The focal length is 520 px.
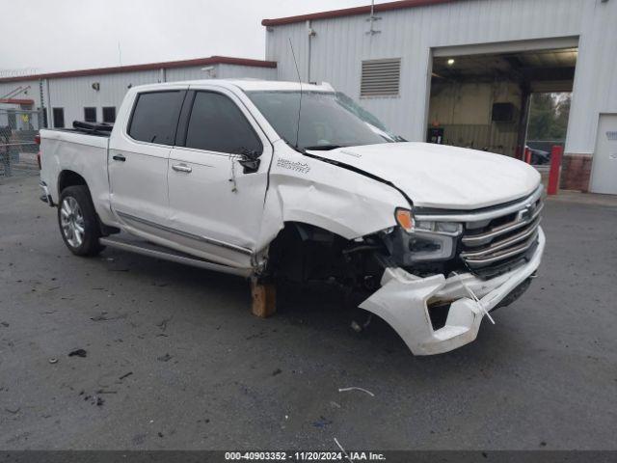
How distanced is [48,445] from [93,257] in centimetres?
392

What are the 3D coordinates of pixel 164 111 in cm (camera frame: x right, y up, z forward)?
(-142, 118, 512)

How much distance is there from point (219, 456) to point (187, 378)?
874 mm

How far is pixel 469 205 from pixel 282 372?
1648 mm

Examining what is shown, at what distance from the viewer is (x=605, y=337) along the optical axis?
4.18 meters

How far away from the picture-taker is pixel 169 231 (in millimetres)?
4859

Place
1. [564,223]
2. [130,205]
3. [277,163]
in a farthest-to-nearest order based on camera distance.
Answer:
1. [564,223]
2. [130,205]
3. [277,163]

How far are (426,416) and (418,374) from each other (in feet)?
1.68

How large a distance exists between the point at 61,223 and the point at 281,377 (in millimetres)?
4339

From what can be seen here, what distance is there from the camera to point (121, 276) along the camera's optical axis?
568 centimetres

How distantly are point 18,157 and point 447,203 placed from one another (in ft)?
54.7

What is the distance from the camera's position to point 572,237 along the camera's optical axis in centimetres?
809

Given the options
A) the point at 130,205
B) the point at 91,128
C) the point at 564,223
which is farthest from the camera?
the point at 564,223

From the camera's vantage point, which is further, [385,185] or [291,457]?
[385,185]

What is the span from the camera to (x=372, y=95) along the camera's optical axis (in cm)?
1639

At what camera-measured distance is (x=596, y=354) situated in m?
3.87

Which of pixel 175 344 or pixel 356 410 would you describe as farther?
pixel 175 344

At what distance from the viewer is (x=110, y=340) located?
158 inches

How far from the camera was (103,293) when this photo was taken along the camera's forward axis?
511 centimetres

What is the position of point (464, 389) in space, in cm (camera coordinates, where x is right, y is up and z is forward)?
(101, -102, 336)

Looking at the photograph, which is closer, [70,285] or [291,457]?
[291,457]

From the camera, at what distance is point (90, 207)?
5.90m

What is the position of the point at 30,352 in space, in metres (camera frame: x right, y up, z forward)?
(-2.03, -0.89, 3.79)
